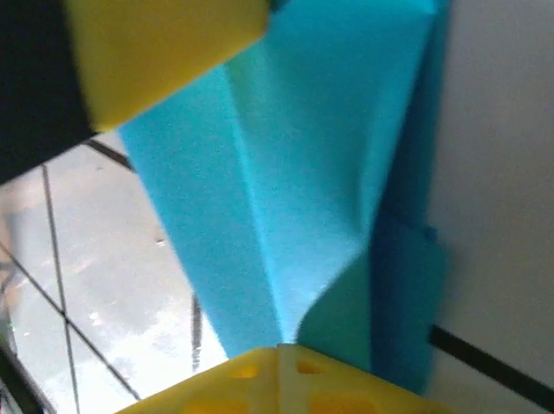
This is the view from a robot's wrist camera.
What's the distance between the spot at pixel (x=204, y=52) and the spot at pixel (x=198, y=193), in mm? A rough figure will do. Estimated: 43 millimetres.
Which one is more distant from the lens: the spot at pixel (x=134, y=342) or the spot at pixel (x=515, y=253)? The spot at pixel (x=134, y=342) is farther.
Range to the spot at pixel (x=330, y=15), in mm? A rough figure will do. 73 millimetres, roughly.
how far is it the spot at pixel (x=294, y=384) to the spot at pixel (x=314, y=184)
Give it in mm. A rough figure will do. It's about 32 millimetres.
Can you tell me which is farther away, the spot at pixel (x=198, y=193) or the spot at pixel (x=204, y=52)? the spot at pixel (x=198, y=193)
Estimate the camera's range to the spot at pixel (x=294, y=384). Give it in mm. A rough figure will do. Maybe 74 millimetres.
